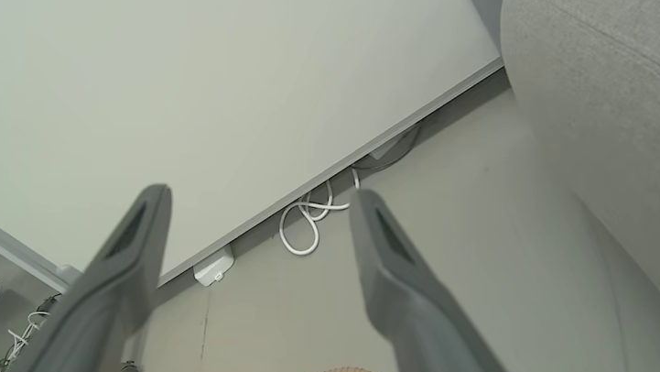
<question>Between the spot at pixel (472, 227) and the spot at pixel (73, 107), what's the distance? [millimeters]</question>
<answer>Just about 667 millimeters.</answer>
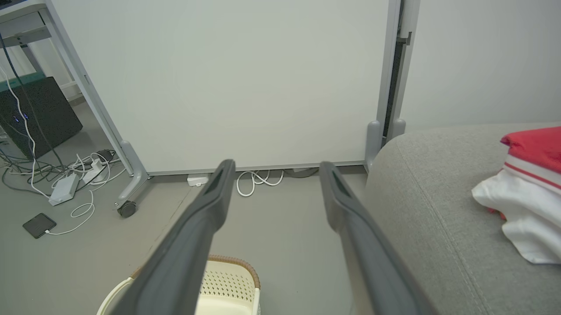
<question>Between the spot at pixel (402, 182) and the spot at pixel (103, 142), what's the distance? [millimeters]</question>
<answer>Just about 1966 millimeters.</answer>
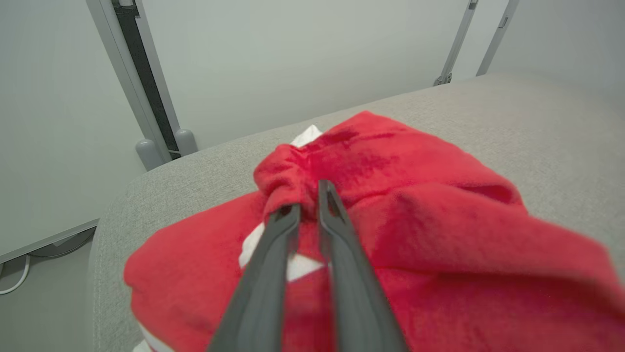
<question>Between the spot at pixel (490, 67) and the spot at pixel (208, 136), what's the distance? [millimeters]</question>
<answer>Just about 1052 millimeters.</answer>
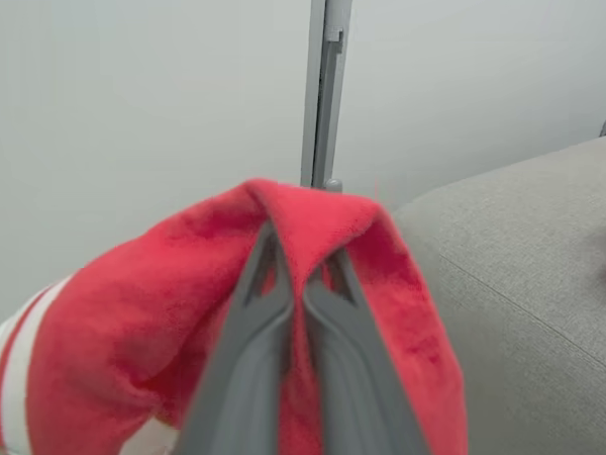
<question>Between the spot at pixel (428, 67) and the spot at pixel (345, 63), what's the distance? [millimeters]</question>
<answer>Just about 201 millimeters.</answer>
